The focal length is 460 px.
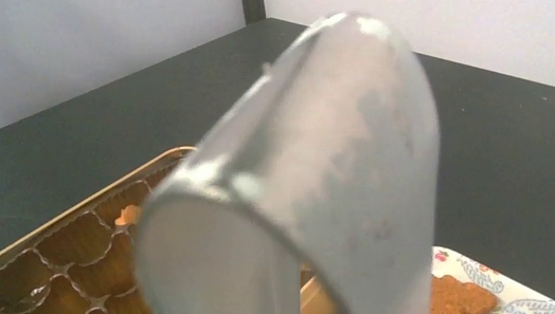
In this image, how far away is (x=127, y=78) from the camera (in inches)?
26.24

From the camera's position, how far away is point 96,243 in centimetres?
33.6

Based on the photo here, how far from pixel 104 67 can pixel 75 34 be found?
0.199 feet

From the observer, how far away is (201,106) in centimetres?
56.7

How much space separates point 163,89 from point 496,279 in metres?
0.475

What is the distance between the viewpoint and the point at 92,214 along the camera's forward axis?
1.105ft

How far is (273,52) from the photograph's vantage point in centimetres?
68.5

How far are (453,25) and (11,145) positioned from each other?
554 millimetres

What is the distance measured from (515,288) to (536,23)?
36.0cm

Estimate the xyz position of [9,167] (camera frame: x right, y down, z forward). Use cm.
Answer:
(-27.8, 1.1, 50.5)

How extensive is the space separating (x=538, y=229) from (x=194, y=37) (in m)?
0.645

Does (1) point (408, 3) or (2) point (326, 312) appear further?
(1) point (408, 3)

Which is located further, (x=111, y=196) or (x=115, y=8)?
(x=115, y=8)

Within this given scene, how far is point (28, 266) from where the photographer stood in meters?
0.313

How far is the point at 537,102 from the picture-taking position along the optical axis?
0.477 meters

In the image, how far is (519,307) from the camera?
27.0cm

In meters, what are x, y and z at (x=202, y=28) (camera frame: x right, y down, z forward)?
(-0.127, -0.223, 0.815)

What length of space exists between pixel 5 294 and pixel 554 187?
1.355 ft

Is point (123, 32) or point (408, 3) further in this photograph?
point (123, 32)

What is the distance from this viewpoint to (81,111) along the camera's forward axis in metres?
0.598

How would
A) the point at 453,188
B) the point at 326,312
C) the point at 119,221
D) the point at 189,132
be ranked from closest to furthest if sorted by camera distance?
the point at 326,312, the point at 119,221, the point at 453,188, the point at 189,132

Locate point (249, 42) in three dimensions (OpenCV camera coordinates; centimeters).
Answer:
(-4.2, -17.7, 72.4)

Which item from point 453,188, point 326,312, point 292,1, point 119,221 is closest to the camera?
point 326,312
